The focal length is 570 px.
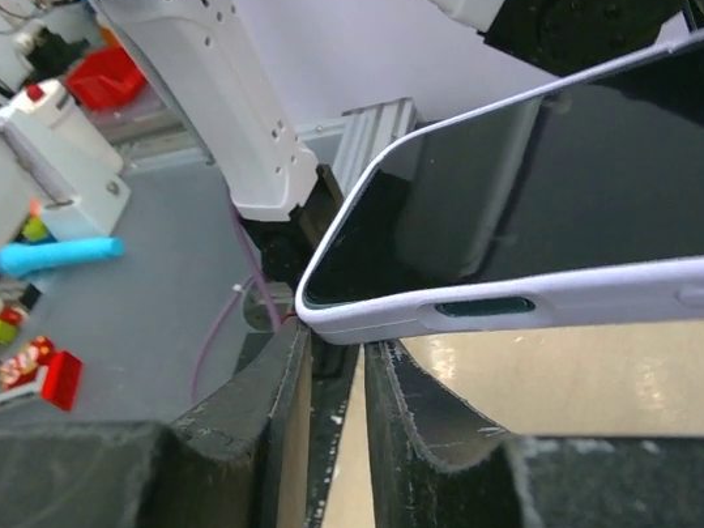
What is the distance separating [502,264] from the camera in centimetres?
10.9

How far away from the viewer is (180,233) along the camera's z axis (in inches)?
29.38

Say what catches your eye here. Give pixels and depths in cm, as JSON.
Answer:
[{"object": "phone", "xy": [564, 187], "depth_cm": 11.2}]

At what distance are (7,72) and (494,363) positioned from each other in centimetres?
277.4

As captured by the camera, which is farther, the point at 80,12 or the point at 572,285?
the point at 80,12

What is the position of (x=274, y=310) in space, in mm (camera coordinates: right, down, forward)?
(-77, 46, 562)

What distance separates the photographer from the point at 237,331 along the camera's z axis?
59.4cm

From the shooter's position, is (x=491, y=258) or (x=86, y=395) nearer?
(x=491, y=258)

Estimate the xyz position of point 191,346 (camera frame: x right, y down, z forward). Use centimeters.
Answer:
(-17.2, 8.9, 60.4)

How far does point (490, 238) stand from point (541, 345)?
372mm

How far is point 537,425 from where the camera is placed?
1.382ft

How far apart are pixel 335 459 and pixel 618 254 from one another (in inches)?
16.24

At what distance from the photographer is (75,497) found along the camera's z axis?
32 millimetres

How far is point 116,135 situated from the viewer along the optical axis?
1091 mm

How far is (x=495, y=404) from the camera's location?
0.444 meters

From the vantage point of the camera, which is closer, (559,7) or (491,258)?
(491,258)

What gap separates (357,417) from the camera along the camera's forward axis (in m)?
0.483

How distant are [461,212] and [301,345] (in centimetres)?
4.7
